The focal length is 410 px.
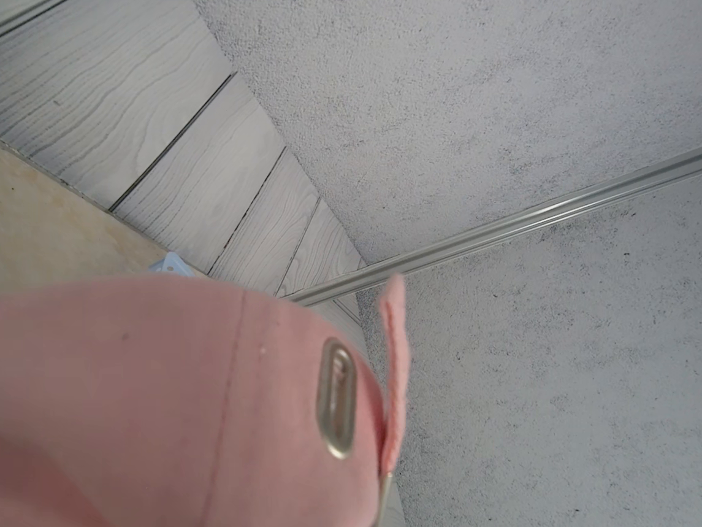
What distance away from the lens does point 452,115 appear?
562mm

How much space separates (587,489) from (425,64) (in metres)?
0.603

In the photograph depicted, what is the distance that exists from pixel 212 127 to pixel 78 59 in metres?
0.147

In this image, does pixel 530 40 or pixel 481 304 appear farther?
pixel 481 304

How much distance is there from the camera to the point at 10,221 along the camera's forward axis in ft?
1.165

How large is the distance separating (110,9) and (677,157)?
82.2 centimetres

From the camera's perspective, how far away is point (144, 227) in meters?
0.554

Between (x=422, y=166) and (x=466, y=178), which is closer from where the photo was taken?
(x=422, y=166)

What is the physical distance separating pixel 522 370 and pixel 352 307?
1.024 ft

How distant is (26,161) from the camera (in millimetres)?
405

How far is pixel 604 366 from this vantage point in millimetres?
712

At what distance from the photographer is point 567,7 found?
1.585 feet

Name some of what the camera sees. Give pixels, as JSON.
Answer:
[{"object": "metal strap buckle", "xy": [336, 406]}]

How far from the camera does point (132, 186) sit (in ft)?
1.607

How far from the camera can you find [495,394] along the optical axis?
0.738 m

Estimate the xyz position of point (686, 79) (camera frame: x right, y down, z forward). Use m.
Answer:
(0.404, -0.210, 0.620)

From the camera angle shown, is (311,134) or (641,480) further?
(641,480)

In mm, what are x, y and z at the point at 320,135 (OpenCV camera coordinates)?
(-41, -148, 532)
